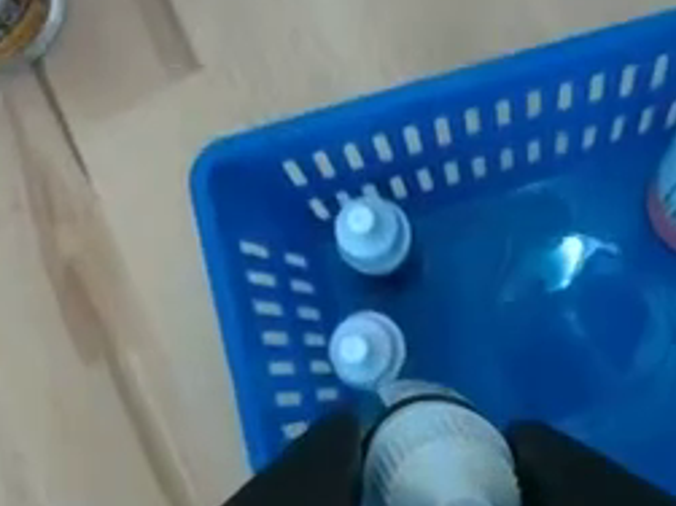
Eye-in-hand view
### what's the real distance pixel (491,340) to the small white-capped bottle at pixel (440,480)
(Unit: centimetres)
roughly 14.2 cm

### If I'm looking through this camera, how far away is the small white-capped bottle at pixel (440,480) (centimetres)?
Roughly 8.9 cm from the viewpoint.

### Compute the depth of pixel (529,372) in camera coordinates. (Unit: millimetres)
Its depth is about 225 mm.

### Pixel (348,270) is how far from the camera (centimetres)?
23.6 cm.

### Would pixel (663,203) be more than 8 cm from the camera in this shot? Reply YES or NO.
YES

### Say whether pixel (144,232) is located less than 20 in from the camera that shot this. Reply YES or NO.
YES

